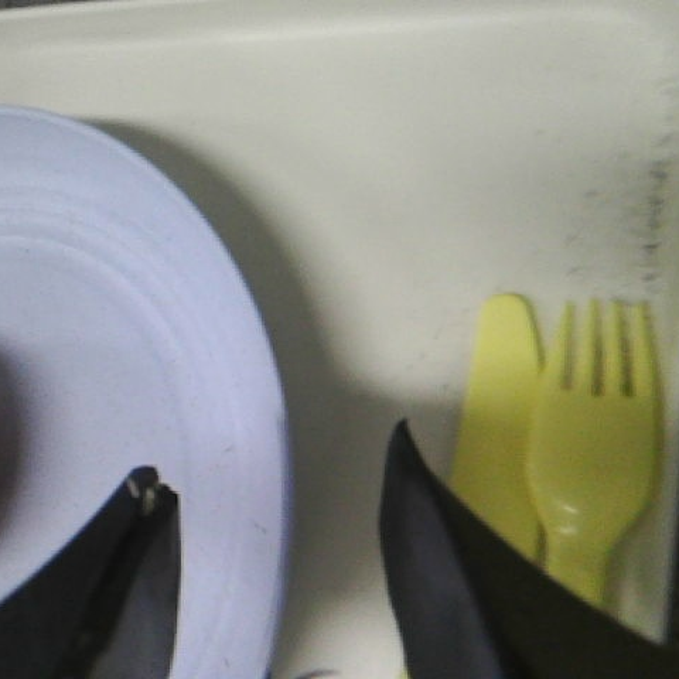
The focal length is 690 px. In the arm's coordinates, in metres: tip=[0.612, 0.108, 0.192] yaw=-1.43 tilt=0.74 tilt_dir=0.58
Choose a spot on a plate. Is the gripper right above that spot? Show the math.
Plate: pixel (0, 246)
Where the gripper would land: (365, 518)
Offset right in the image ~ -0.111 m
Offset up in the image ~ 0.086 m
Image right, in the arm's axes = (cos(yaw), sin(yaw)) = (cos(-1.43), sin(-1.43)) = (0.140, -0.990)
Image up, in the arm's axes = (-sin(yaw), cos(yaw)) = (0.990, 0.140)
Move = offset right * image right + offset up * image up = -0.111 * (0.140, -0.990) + 0.086 * (0.990, 0.140) = (0.070, 0.122) m
Goal = tip + move = (0.612, 0.108) + (0.070, 0.122) = (0.682, 0.230) m
Length of the move = sqrt(0.070**2 + 0.122**2) = 0.141 m
Lined up (within 0.02 m)? 0.141 >= 0.02, so no
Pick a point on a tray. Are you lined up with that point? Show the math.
Tray: pixel (396, 161)
Where the gripper would land: (365, 518)
Offset right in the image ~ 0.016 m
Offset up in the image ~ 0.089 m
Image right, in the arm's axes = (cos(yaw), sin(yaw)) = (cos(-1.43), sin(-1.43)) = (0.140, -0.990)
Image up, in the arm's axes = (-sin(yaw), cos(yaw)) = (0.990, 0.140)
Move = offset right * image right + offset up * image up = 0.016 * (0.140, -0.990) + 0.089 * (0.990, 0.140) = (0.090, -0.003) m
Goal = tip + move = (0.612, 0.108) + (0.090, -0.003) = (0.702, 0.105) m
Length of the move = sqrt(0.090**2 + (-0.003)**2) = 0.090 m
Lined up (within 0.02 m)? 0.090 >= 0.02, so no
